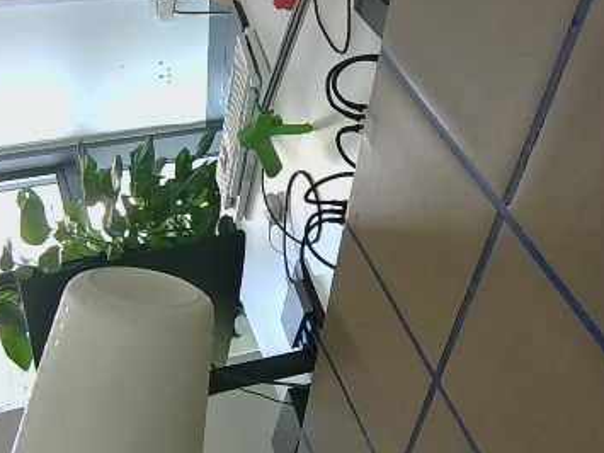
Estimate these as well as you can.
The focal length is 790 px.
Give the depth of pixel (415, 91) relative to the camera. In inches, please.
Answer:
28.8 in
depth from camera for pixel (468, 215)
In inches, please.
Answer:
27.1 in
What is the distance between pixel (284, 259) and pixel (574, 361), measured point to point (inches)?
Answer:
33.6 in
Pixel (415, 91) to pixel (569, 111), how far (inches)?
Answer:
8.5 in
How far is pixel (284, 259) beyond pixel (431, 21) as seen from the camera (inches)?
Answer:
28.3 in
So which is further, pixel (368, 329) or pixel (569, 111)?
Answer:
Pixel (368, 329)
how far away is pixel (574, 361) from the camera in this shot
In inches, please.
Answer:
23.1 in
